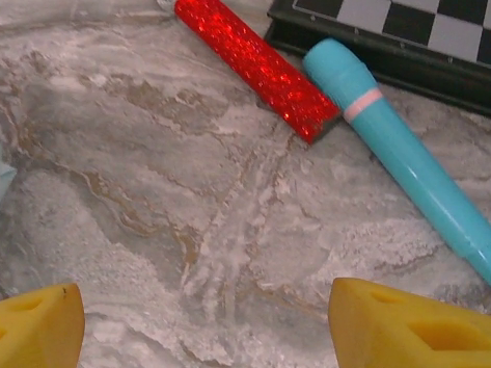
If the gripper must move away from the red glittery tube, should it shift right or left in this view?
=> Left
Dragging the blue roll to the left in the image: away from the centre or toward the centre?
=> Toward the centre
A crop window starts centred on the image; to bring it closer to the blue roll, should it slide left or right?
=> Right
